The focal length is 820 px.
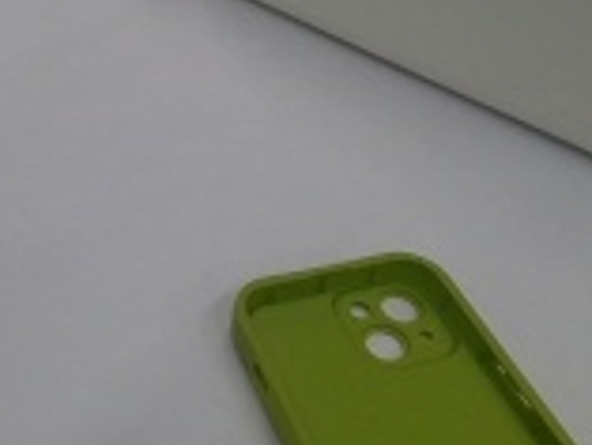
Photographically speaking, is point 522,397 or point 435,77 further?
point 435,77

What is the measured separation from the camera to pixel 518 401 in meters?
0.262

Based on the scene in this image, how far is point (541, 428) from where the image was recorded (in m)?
0.256

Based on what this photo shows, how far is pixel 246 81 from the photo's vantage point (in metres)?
0.374

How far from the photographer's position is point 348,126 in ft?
1.185

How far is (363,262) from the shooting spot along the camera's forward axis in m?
0.287

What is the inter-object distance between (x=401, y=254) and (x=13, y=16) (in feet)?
0.738

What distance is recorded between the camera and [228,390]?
25.0 cm

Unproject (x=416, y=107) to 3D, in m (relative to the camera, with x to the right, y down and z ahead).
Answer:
(0.051, -0.051, 0.381)

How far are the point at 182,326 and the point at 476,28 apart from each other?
188mm

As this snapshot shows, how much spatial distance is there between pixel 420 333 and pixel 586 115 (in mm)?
134

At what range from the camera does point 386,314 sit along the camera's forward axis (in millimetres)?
284

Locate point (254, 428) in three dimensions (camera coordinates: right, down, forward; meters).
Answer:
(-0.013, 0.060, 0.242)

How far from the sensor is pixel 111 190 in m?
0.306

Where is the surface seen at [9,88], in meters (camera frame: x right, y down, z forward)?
(-0.124, -0.059, 0.342)

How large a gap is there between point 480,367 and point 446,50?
0.522ft

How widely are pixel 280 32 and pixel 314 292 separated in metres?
0.175

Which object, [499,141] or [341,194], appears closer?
[341,194]

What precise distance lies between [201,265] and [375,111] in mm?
127

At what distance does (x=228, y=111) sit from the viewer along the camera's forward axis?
0.356m

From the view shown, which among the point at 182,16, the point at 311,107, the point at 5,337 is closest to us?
the point at 5,337

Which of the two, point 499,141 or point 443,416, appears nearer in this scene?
point 443,416

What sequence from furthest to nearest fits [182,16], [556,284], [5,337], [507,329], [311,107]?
1. [182,16]
2. [311,107]
3. [556,284]
4. [507,329]
5. [5,337]
